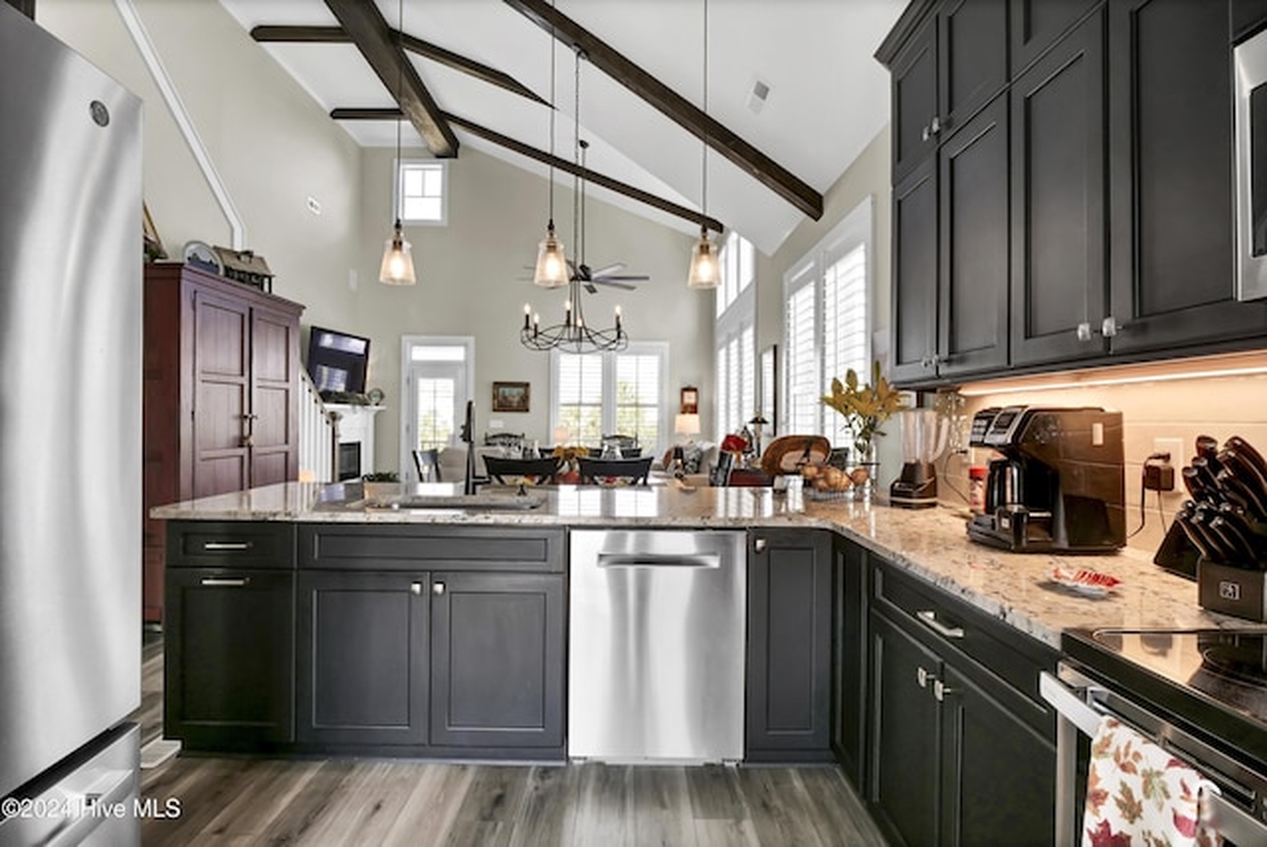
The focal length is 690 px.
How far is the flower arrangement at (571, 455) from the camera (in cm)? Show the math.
Edges: (551, 451), (591, 451)
Actual size ≈ 36.7 cm
Size in pixels = 591 - 551 = 40 px
Distance = focal length × actual size / size in pixels = 690 × 36.7 / 40 = 633.1 cm
